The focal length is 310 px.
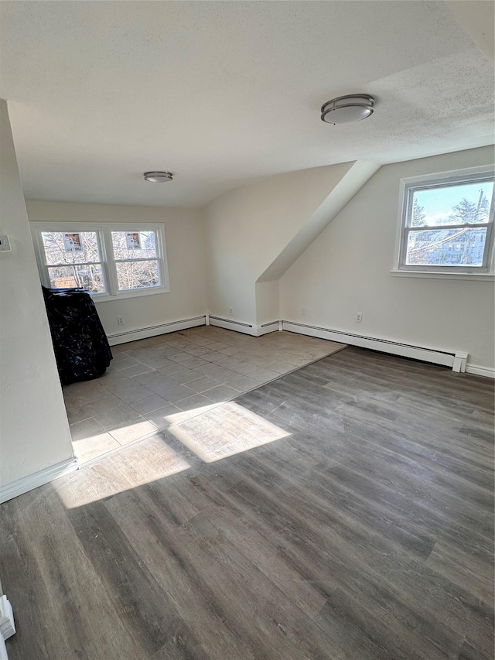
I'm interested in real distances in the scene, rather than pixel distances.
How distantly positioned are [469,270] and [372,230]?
1.18 m

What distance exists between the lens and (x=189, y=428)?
2.59m

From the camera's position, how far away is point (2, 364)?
5.75 feet

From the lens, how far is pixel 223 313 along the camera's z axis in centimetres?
554

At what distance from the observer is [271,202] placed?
13.9ft

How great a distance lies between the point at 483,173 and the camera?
3.05m

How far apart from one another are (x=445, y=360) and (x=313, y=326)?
6.01 ft

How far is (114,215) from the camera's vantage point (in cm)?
450

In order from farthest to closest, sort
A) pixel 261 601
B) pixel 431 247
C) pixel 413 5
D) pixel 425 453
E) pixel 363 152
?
pixel 431 247
pixel 363 152
pixel 425 453
pixel 261 601
pixel 413 5

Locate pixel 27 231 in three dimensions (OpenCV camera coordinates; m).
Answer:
(-1.23, -0.55, 1.74)

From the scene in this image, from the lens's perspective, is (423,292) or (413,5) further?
(423,292)

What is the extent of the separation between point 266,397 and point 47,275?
325 centimetres

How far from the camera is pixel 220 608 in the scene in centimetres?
131

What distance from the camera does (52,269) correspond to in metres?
4.11

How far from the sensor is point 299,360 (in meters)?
3.99

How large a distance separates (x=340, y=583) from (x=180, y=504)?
93 centimetres

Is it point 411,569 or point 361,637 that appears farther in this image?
point 411,569

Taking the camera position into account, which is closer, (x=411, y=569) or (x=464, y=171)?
(x=411, y=569)

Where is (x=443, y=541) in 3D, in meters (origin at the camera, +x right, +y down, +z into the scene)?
(0.99, 1.07, 1.58)

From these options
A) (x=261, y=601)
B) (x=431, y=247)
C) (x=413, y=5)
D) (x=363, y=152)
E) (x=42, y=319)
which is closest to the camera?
(x=413, y=5)

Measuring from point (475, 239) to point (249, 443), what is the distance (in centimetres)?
308

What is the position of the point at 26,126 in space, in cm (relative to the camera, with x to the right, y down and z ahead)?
(-137, -126, 194)

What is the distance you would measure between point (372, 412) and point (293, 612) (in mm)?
1780
